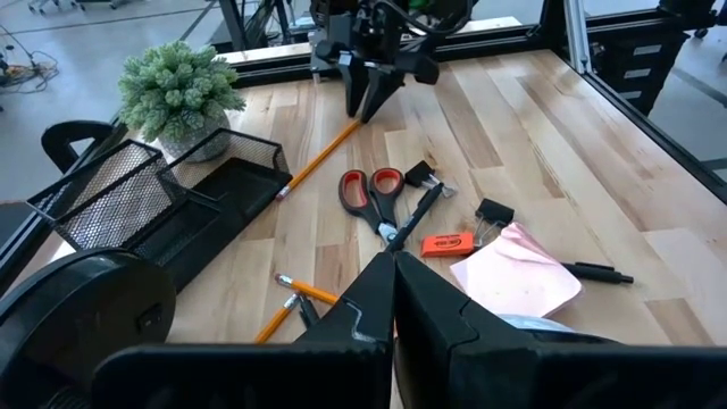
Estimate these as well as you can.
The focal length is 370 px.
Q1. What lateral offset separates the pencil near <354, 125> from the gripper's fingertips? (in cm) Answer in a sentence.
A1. The lateral move that lines the hand up with the pencil near <354, 125> is 2.7 cm to the left.

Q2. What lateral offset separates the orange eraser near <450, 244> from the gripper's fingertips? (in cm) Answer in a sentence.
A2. The lateral move that lines the hand up with the orange eraser near <450, 244> is 6.7 cm to the right.

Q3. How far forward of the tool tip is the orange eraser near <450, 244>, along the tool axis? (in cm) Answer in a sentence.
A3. Ignoring sideways offset, the orange eraser near <450, 244> is ahead of the fingertips along the approach axis by 21.2 cm.

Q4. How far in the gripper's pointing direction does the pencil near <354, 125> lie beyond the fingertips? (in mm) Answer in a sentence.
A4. For the fingertips to be even with the pencil near <354, 125>, the arm must advance 432 mm.

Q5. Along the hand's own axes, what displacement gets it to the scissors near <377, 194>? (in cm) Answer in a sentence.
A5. The fingertips will meet the scissors near <377, 194> after a gripper-frame move of 0.2 cm to the right, 6.9 cm down and 28.8 cm forward.

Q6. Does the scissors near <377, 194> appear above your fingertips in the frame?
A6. Yes.

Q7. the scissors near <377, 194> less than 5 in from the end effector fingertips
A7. no

